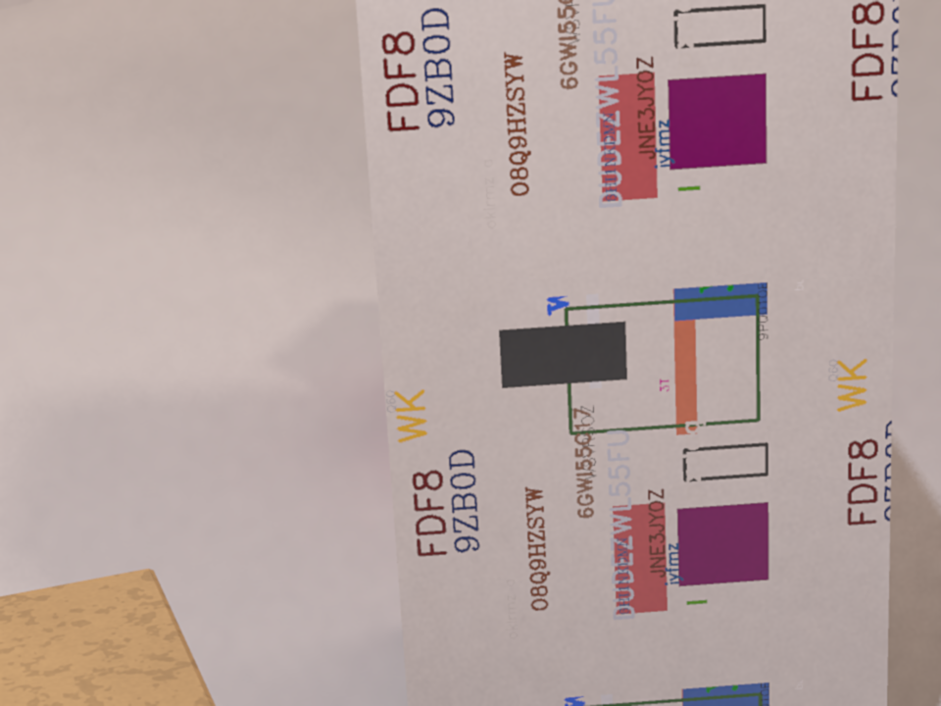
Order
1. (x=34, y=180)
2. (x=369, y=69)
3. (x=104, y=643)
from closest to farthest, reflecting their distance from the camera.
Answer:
(x=369, y=69)
(x=104, y=643)
(x=34, y=180)

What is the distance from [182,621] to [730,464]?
125mm

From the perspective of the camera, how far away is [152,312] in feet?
1.651

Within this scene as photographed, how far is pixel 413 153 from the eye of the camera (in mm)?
233

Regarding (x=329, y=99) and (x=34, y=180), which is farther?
(x=329, y=99)

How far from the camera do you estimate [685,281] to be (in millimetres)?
240

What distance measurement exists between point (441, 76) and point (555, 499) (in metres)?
0.056

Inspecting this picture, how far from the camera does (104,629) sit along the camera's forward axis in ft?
0.836

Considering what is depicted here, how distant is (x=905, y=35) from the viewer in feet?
2.612

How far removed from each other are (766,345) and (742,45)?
3.7 cm

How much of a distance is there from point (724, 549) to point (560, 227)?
48mm

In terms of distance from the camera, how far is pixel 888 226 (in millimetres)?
239

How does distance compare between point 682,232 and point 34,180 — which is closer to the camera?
point 682,232

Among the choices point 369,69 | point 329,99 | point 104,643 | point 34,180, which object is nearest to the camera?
point 369,69

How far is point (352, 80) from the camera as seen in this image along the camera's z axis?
0.771m

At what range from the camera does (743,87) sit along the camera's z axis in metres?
0.233

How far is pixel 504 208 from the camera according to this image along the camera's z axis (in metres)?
0.236

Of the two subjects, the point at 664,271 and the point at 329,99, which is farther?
the point at 329,99

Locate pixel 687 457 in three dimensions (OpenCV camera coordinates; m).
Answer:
(0.027, 0.013, 0.248)

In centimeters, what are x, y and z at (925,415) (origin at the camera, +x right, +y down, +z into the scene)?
(9.4, 1.3, 40.8)

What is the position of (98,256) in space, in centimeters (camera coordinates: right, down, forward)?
(-10.5, -2.7, 55.5)

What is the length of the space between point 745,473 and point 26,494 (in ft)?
0.626

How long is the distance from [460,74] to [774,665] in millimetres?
88
